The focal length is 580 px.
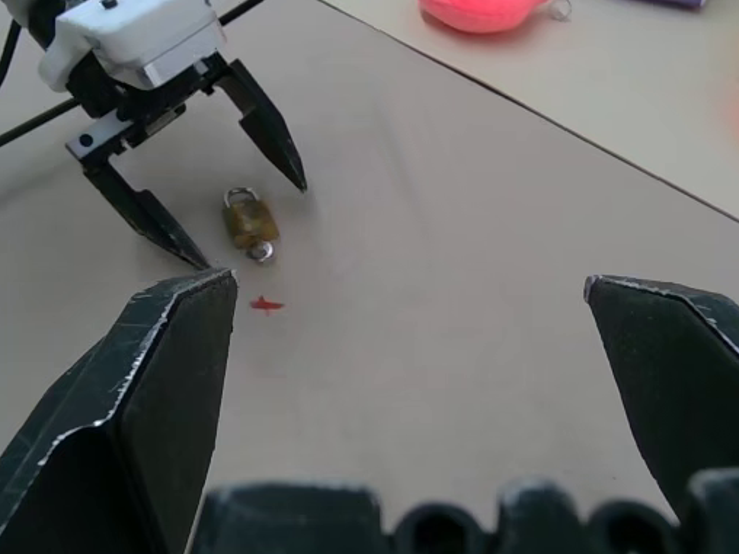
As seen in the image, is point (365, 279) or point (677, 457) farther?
point (365, 279)

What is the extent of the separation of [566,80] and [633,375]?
35.3 centimetres

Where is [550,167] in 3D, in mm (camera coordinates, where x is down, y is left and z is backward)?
(-65, -107, -337)

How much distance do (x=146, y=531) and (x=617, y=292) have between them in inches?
2.96

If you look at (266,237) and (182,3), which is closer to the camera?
(182,3)

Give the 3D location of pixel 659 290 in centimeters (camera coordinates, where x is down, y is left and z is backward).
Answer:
(0.2, -4.1, -8.1)

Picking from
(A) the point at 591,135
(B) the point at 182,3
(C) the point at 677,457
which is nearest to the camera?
(C) the point at 677,457

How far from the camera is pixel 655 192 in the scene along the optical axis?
1.060ft

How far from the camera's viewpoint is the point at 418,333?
0.267m

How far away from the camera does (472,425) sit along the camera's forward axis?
0.782 feet

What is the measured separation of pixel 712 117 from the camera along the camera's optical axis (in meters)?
0.364

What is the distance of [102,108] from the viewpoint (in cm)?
26.1

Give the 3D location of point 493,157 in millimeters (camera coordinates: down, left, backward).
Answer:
(-72, -75, -343)

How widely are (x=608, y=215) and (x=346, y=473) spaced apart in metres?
0.197

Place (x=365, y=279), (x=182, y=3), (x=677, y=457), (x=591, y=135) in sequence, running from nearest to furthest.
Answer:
(x=677, y=457) → (x=182, y=3) → (x=365, y=279) → (x=591, y=135)

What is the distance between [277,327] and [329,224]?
0.069m

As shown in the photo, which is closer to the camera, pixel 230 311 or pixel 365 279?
pixel 230 311

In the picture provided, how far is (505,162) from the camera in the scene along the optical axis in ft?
1.120

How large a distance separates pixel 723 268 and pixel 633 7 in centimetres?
27.5

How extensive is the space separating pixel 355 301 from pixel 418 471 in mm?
86

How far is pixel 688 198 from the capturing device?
12.60 inches

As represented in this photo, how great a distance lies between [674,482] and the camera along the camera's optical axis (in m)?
0.079

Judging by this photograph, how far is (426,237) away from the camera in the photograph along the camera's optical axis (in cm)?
30.4
